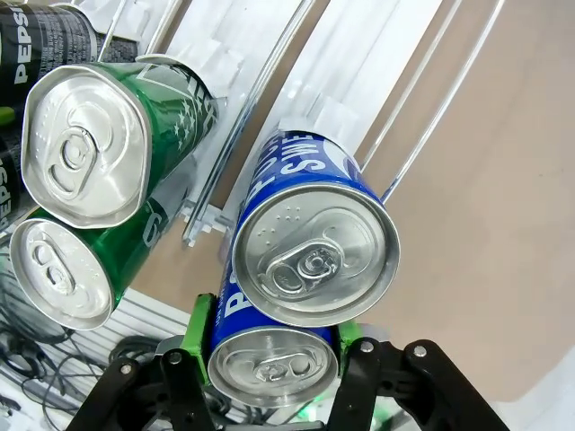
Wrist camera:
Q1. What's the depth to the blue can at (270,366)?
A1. approx. 11.3cm

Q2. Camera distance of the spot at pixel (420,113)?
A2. approx. 21.2cm

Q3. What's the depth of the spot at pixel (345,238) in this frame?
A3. approx. 8.8cm

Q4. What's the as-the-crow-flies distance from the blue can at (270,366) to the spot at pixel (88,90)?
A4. approx. 11.0cm

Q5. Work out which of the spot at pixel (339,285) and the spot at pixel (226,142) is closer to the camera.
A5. the spot at pixel (339,285)

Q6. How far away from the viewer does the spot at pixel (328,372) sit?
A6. approx. 11.6cm

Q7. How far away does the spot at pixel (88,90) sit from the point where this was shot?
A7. approx. 7.3cm

